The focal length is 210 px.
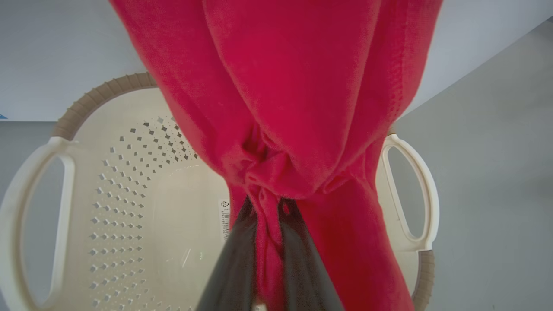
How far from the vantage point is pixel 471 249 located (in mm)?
423

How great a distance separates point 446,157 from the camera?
19.34 inches

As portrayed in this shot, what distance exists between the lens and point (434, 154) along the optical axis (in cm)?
48.0

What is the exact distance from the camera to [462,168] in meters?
0.500

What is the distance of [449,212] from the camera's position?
440 millimetres

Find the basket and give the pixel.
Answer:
(129, 181)

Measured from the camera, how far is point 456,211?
44.7 centimetres

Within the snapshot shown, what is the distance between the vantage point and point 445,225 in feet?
1.392

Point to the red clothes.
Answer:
[294, 86]
